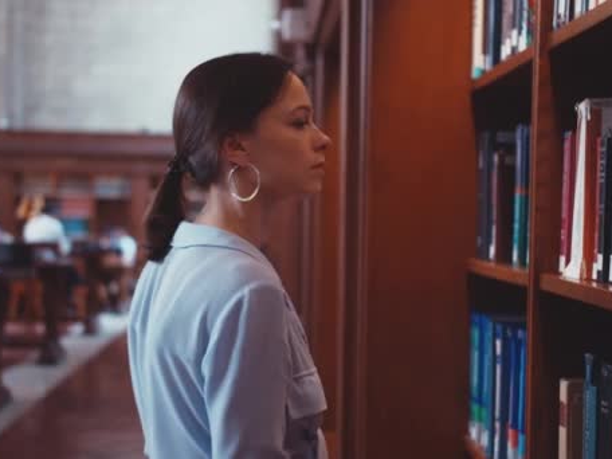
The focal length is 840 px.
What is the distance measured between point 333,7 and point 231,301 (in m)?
2.80

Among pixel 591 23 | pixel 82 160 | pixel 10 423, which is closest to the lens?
pixel 591 23

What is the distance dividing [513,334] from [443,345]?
0.94 ft

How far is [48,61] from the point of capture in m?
12.3

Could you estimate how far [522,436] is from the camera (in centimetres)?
171

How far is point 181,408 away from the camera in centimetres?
119

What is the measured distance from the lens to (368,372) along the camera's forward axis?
202 centimetres

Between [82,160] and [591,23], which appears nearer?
[591,23]

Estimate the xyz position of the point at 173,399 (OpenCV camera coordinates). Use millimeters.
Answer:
(-188, 241, 1192)

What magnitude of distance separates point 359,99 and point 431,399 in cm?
78

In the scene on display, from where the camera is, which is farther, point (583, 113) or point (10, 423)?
point (10, 423)

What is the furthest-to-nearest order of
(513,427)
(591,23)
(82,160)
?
(82,160)
(513,427)
(591,23)

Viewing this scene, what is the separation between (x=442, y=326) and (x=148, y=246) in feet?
2.87

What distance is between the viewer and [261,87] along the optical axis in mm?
1272

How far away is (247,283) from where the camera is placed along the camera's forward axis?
1.11 metres

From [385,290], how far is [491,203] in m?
0.33

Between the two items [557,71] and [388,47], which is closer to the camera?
[557,71]

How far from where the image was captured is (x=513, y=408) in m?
1.75

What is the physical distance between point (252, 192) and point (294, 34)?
345cm

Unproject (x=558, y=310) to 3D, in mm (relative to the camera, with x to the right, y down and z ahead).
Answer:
(428, 137, 1440)

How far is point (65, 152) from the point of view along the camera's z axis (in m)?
11.6

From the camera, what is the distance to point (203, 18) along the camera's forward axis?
1239cm

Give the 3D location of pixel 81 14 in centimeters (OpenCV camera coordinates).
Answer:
(-329, -315, 1223)
